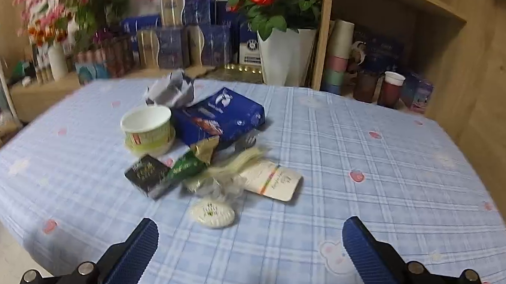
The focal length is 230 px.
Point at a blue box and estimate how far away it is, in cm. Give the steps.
Position in the image: (228, 115)
Edges: (178, 137), (256, 103)
Size in the image = √((256 - 178)² + (137 - 103)²) = 85 px
Physical size ≈ 15.4 cm
Distance from the camera = focal length · physical size / size in the image = 230 · 15.4 / 85 = 41.7 cm
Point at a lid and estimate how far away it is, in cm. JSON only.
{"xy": [393, 78], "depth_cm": 55.0}
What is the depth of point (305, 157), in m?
0.364
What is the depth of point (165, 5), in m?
0.689
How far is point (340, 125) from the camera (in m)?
0.459
